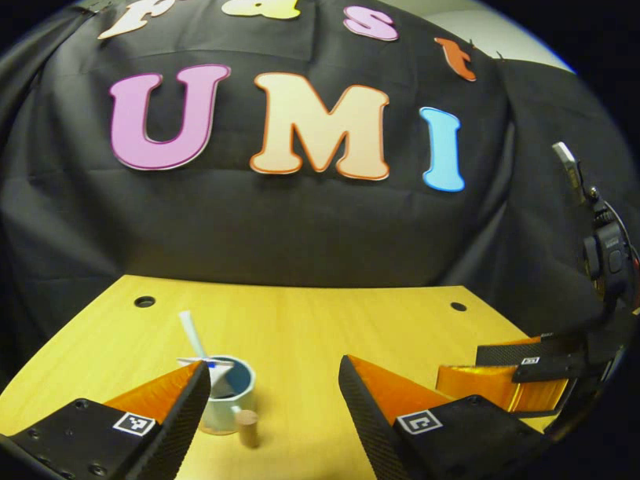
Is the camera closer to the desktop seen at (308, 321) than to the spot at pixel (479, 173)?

yes

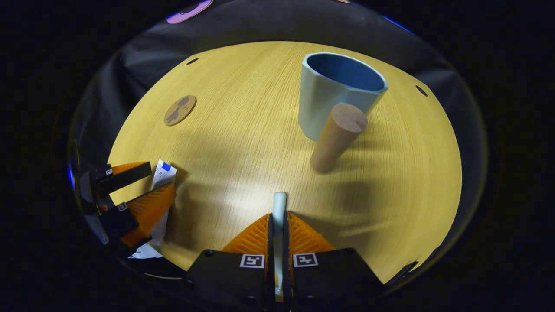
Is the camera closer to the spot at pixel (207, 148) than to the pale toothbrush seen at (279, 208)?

no

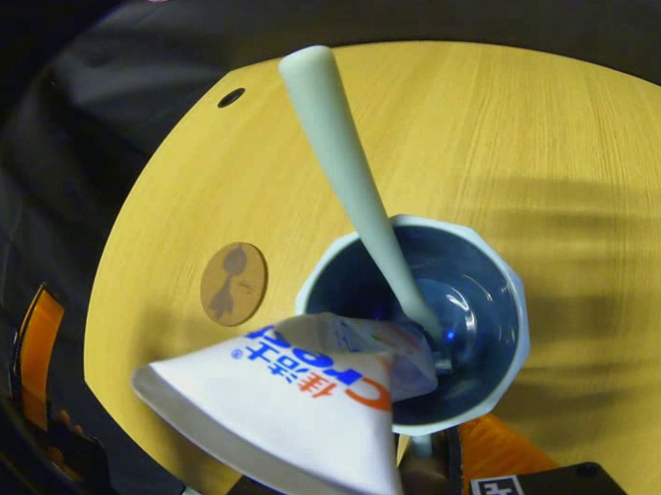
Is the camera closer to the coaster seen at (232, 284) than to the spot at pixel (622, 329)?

no

